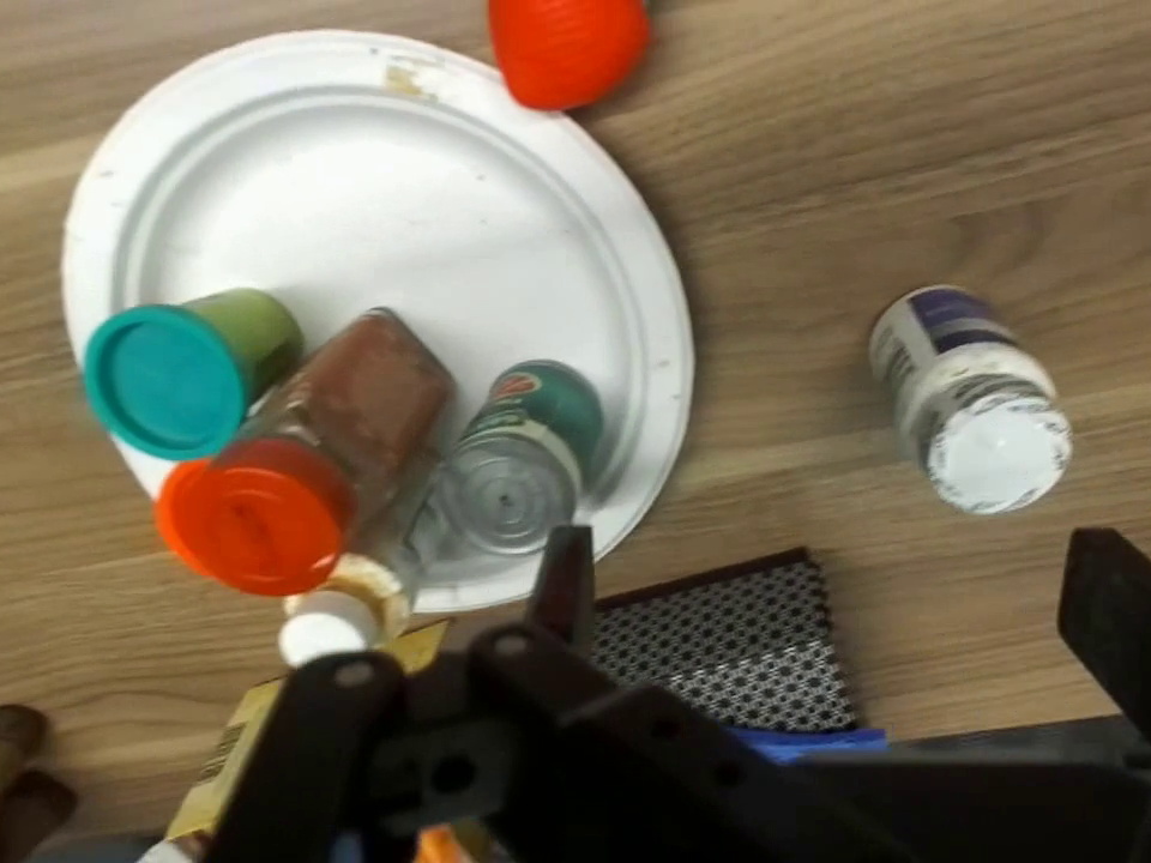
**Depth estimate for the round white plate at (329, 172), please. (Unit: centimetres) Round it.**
Approximately 30 centimetres

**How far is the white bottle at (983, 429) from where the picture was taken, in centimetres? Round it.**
Approximately 25 centimetres

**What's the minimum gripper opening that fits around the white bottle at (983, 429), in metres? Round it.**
Approximately 0.05 metres

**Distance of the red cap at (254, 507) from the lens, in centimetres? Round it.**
Approximately 24 centimetres

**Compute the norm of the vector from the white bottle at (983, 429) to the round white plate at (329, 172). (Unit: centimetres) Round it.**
Approximately 23 centimetres

